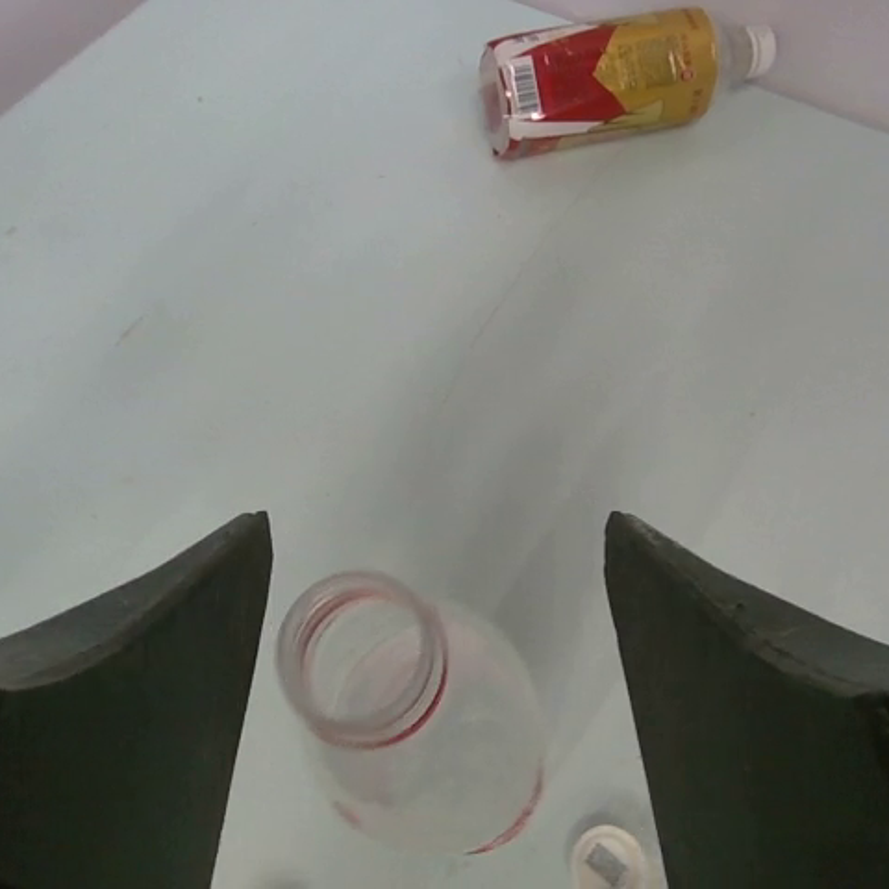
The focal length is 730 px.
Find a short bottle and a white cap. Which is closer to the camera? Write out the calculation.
Short bottle: pixel (410, 693), depth ≈ 34.3 cm
White cap: pixel (608, 860), depth ≈ 30.3 cm
Depths: 30.3 < 34.3
Answer: white cap
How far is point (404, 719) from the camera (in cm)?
33.8
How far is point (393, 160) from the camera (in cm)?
49.5
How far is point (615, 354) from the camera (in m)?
0.412
